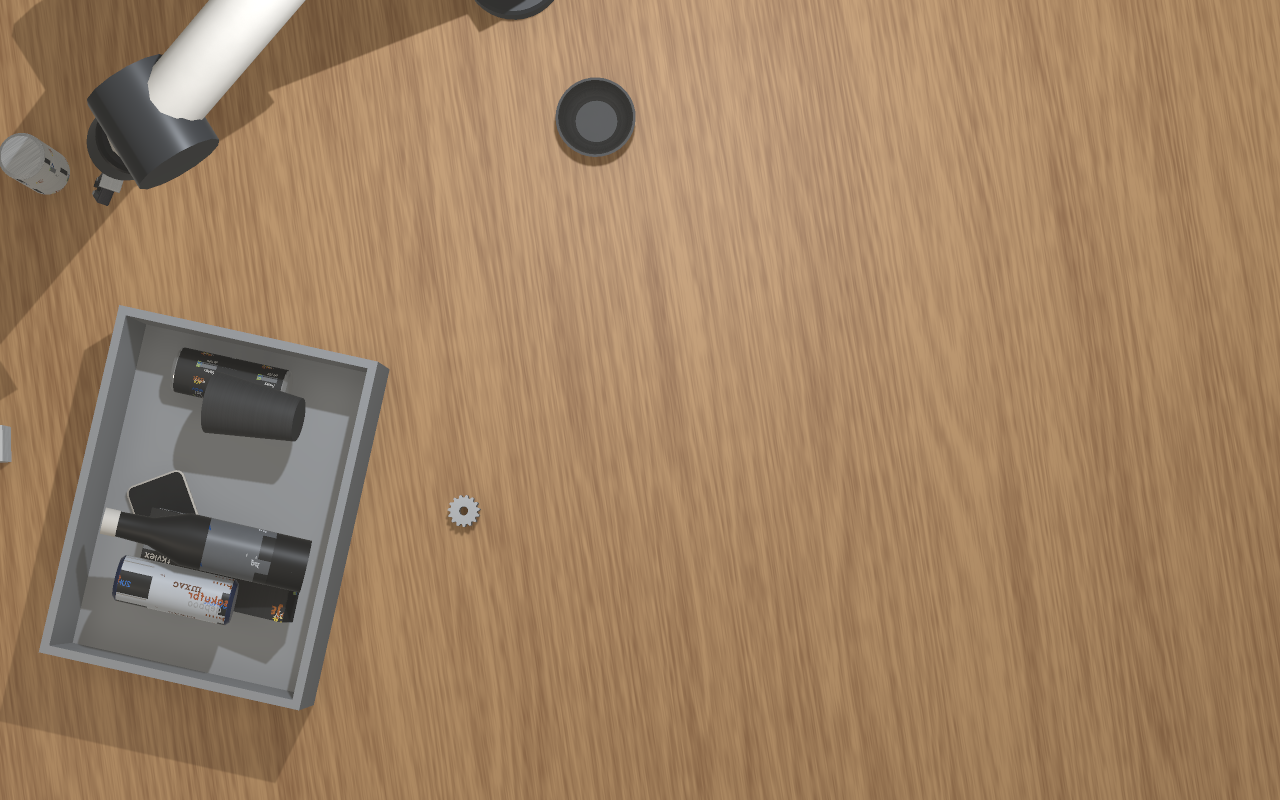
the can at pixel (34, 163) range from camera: 3.10 m.
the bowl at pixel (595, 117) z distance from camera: 3.22 m.
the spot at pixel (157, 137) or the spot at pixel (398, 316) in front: The spot at pixel (157, 137).
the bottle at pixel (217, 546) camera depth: 3.06 m.
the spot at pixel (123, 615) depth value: 3.20 m.
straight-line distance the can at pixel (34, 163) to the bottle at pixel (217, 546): 0.48 m.
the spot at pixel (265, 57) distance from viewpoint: 3.24 m.
